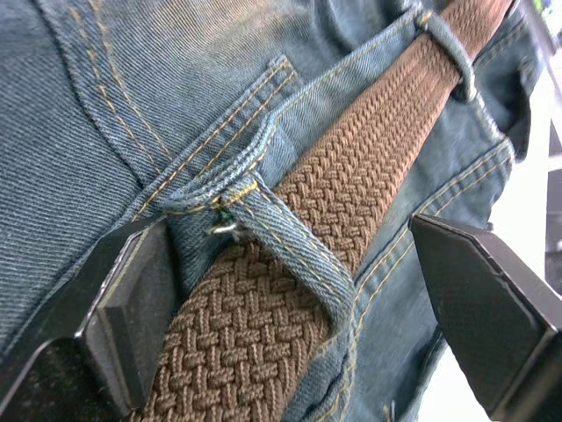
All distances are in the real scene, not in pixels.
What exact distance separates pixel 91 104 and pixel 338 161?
71 millimetres

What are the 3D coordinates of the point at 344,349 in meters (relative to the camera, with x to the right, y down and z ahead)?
(0.020, 0.044, 0.107)

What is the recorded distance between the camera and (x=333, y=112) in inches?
5.27

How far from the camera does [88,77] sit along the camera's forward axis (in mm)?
88

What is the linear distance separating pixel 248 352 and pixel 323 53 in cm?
12.7

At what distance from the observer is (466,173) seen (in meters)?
0.187

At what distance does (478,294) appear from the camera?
7.0cm

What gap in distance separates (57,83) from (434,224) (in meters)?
0.101

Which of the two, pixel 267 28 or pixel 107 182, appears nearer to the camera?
pixel 107 182

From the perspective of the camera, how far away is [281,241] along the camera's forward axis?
81 millimetres

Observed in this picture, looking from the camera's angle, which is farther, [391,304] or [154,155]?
[391,304]

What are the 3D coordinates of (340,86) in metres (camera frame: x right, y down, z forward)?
(0.024, -0.049, 0.138)

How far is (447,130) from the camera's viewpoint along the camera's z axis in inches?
7.21

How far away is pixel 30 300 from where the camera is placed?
0.246 feet

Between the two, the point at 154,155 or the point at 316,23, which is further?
the point at 316,23

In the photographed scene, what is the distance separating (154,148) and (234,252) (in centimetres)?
3.9

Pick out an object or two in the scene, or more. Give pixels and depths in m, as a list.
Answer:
- belt [351, 193]: 0.104 m

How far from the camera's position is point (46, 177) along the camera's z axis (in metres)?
0.082
